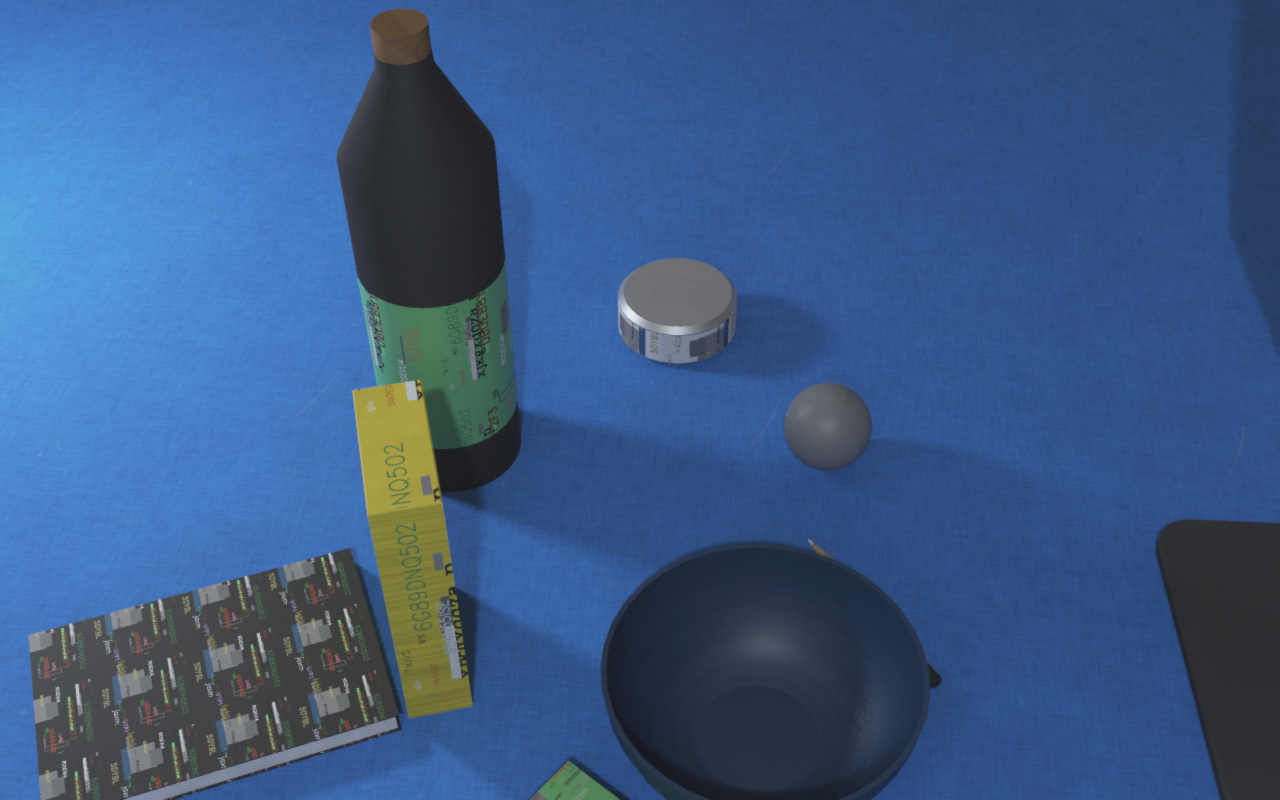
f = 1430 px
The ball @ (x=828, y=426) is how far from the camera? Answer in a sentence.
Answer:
The z-distance from the camera to the ball @ (x=828, y=426) is 89.6 cm.
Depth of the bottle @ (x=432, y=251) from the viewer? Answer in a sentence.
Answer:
Seen from the camera, the bottle @ (x=432, y=251) lies at a depth of 78.8 cm.
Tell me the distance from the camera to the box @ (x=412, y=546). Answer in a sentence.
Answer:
The depth at the box @ (x=412, y=546) is 70.1 cm.
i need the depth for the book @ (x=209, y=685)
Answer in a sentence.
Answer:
Along the camera's viewing axis, the book @ (x=209, y=685) is 79.7 cm out.
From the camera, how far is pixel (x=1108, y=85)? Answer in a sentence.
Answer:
Along the camera's viewing axis, pixel (x=1108, y=85) is 127.6 cm out.
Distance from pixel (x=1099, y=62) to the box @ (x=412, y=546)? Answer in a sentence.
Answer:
The actual distance between the box @ (x=412, y=546) and pixel (x=1099, y=62) is close to 89.0 cm.
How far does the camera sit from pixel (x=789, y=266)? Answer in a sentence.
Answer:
Pixel (x=789, y=266) lies at roughly 109.0 cm from the camera.
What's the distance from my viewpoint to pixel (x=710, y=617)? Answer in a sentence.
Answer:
Pixel (x=710, y=617) sits 81.4 cm from the camera.
